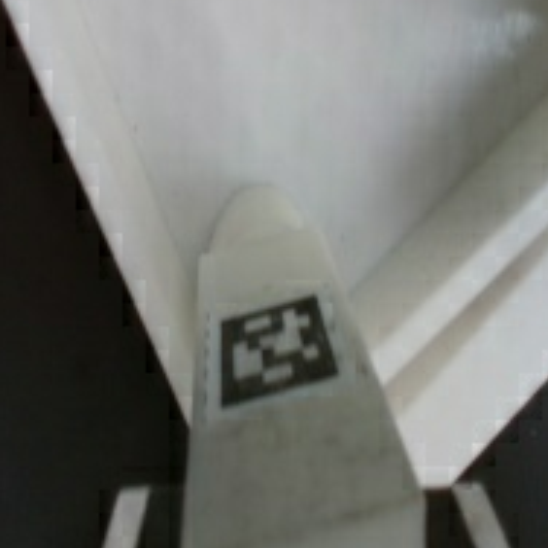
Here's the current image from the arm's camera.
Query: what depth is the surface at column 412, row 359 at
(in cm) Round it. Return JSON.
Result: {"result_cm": 13}
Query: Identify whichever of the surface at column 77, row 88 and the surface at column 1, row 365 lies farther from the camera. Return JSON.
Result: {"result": "surface at column 1, row 365"}
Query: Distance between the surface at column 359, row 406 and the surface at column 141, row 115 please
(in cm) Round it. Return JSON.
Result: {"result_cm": 9}
